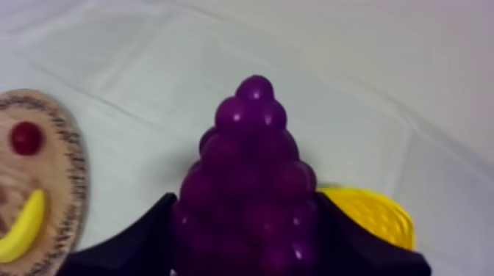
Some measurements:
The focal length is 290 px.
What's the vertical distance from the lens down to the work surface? 34.8 cm
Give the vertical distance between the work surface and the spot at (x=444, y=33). 11.8 cm
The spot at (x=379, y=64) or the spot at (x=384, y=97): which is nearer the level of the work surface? The spot at (x=384, y=97)
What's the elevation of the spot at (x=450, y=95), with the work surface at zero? 5.9 cm
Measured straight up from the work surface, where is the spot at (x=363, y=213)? 6.4 cm
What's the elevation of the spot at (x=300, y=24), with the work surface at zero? 3.1 cm
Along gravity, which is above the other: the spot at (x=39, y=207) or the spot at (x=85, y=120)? The spot at (x=39, y=207)
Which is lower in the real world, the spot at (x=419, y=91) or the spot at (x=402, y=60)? The spot at (x=419, y=91)
